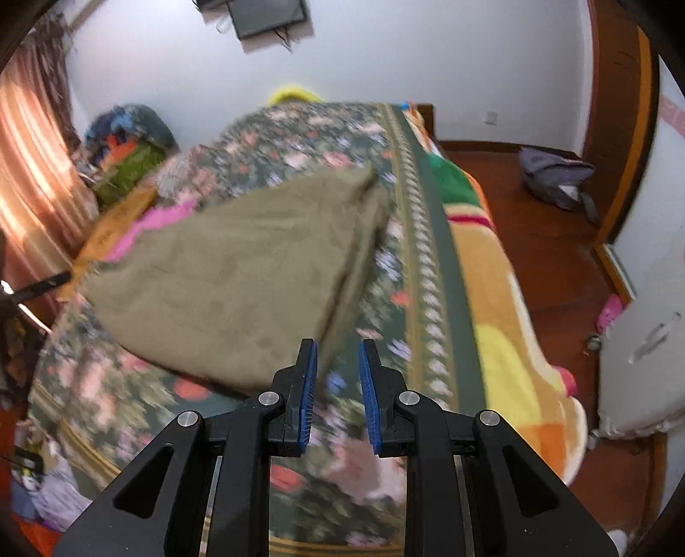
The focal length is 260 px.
- Depth to pixel (237,363), please. [meters]
- 0.174 metres
- Depth to the pants at pixel (240,274), please. [meters]
- 0.245 metres
- Depth to pixel (350,220), please. [meters]
- 0.295 metres
- Depth to the pink garment at pixel (163,219), please. [meters]
- 0.476 metres
- Depth to pixel (499,405), please. [meters]
- 0.161 metres
- Depth to pixel (441,451), please. [meters]
- 0.050 metres
